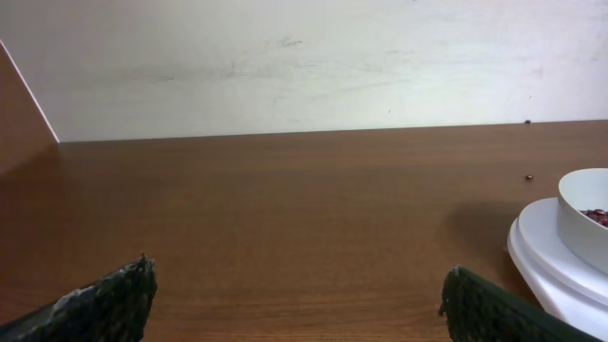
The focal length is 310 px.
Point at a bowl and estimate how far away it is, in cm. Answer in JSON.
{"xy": [583, 184], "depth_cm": 29.4}
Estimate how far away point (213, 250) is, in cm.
35.2
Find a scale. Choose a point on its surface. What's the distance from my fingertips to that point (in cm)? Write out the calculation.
Where the fingertips would meet: at (301, 280), depth ≈ 9.5 cm
Scale: at (568, 285), depth ≈ 24.7 cm
Ahead = object depth - fingertip depth = 24.7 - 9.5 = 15.2 cm
Right of the fingertips ≈ 21.5 cm
Down from the fingertips ≈ 5.8 cm
Distance = √(ahead² + right² + down²) = √(15.2² + 21.5² + 5.8²) = 27.0 cm
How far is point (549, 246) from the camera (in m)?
0.270
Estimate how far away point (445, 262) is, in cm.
31.5
